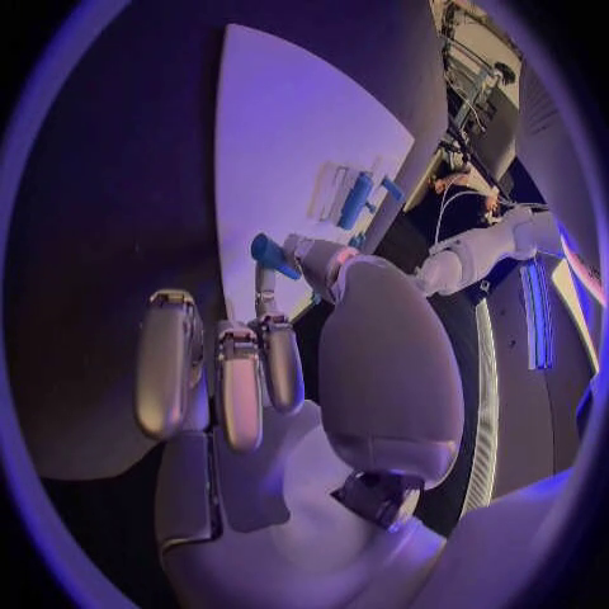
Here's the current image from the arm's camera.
Measure how far point [193, 137] and point [234, 137] are from each other. (Unit: m) Leave out the unit. -> 0.024
Which of the two, point [218, 310] or point [207, 145], is further from the camera? -> point [218, 310]
Find the depth of point [193, 137]. (Unit: m) Leave out the unit. -> 0.063
Estimate the extra distance from the camera to point [211, 264] compared with point [269, 119]. (Unit: m) Leave out the unit. -> 0.050
